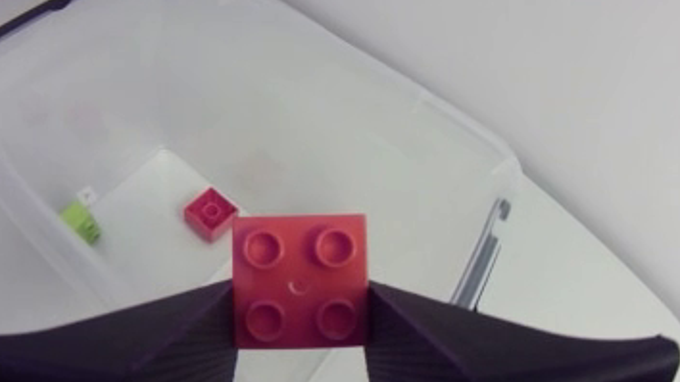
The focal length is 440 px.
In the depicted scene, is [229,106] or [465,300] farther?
[229,106]

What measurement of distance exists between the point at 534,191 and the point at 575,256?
91 millimetres

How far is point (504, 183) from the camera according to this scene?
21.7cm

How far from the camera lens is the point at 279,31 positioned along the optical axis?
252mm

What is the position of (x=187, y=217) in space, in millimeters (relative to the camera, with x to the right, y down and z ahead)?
(-121, 22, 332)

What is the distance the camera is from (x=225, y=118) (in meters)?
0.32

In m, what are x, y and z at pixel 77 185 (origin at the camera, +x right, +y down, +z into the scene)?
(-0.209, -0.003, 0.305)

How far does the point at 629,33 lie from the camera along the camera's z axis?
336mm

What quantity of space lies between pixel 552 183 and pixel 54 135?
0.51 metres

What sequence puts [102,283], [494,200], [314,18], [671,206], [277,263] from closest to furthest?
[277,263], [102,283], [494,200], [671,206], [314,18]

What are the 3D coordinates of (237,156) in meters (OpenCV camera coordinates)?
(-0.080, -0.027, 0.335)

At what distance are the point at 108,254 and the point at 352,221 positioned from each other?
28.1 cm

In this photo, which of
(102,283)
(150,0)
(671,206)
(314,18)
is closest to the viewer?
(102,283)

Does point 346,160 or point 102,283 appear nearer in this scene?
point 102,283

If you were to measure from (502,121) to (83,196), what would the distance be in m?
0.45

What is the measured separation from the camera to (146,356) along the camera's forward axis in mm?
47

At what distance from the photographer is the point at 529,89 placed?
445mm

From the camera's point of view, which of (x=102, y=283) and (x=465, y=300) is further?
(x=465, y=300)

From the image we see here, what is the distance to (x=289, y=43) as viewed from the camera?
9.98 inches

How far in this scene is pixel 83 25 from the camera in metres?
0.23

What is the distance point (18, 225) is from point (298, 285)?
12.8cm

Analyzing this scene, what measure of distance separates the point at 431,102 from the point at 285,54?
95 mm

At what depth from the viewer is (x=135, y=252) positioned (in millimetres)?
317
